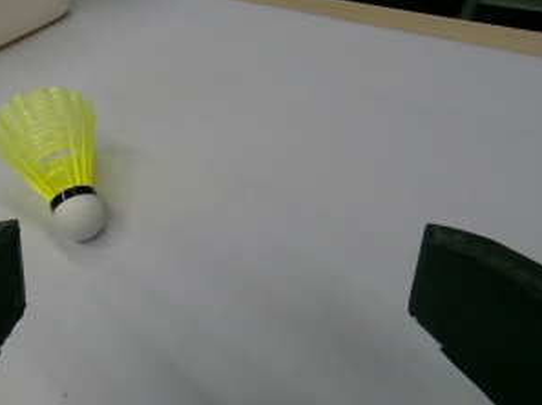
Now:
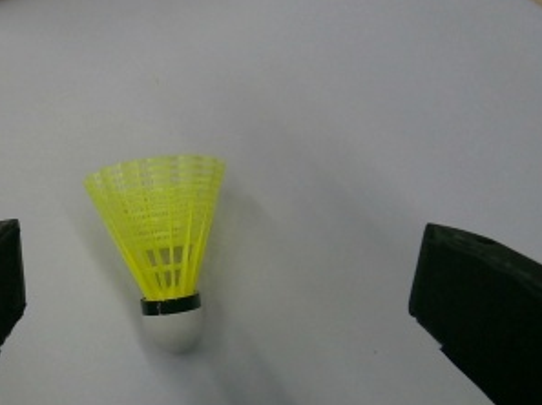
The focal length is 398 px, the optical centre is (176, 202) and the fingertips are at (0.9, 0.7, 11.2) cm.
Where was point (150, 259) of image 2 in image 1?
[45, 166]
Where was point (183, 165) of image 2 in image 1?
[55, 95]
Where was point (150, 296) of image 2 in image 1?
[53, 195]
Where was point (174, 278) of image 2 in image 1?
[68, 174]
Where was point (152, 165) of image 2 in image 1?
[31, 97]
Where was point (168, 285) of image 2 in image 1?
[65, 181]
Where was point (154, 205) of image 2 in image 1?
[39, 122]
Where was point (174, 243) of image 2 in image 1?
[61, 148]
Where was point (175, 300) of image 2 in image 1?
[72, 189]
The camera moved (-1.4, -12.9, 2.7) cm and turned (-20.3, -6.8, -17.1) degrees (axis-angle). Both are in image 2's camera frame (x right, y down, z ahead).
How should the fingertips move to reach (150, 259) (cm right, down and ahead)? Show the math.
Match in image 1: (45, 166)
Lens distortion: small
Without the rotation = (45, 166) rotated by (20.3, 6.8, 17.1) degrees = (123, -17)
Disparity in y = -17 - 259 = -276 px
Pixels from centre = -17 - 202 = -219 px
Depth = (focal length × move down - pixels from centre × move ahead) / disparity = (398 × (-12.9) - (-219) × 2.7) / (-276) = (-5134.2 - (-591.3)) / (-276) = -4542.9 / (-276) = 16.5 cm
Right of the camera = (x - centre x) × depth / focal length = (150 - 176) × 16.5 / 398 = -1.1 cm
Down from the camera = (y - centre y) × depth / focal length = (259 - 202) × 16.5 / 398 = 2.4 cm
From the fingertips = (right, down, depth) - fingertips = (-1.1, 2.4, 16.5) - (0.9, 0.7, 11.2) = (-2.0, 1.7, 5.3) cm
Between the fingers? no
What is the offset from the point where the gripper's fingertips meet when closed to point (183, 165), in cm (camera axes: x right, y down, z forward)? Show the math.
Match in image 1: (55, 95)
Lens distortion: small
Without the rotation = (55, 95) rotated by (20.3, 6.8, 17.1) degrees = (152, -104)
Disparity in y = -104 - 165 = -269 px
Pixels from centre = -104 - 202 = -306 px
Depth = (focal length × move down - pixels from centre × move ahead) / disparity = (398 × (-12.9) - (-306) × 2.7) / (-269) = (-5134.2 - (-826.2)) / (-269) = -4308 / (-269) = 16.0 cm
Right of the camera = (x - centre x) × depth / focal length = (183 - 176) × 16.0 / 398 = 0.3 cm
Down from the camera = (y - centre y) × depth / focal length = (165 - 202) × 16.0 / 398 = -1.5 cm
From the fingertips = (right, down, depth) - fingertips = (0.3, -1.5, 16.0) - (0.9, 0.7, 11.2) = (-0.6, -2.2, 4.8) cm
Between the fingers? no
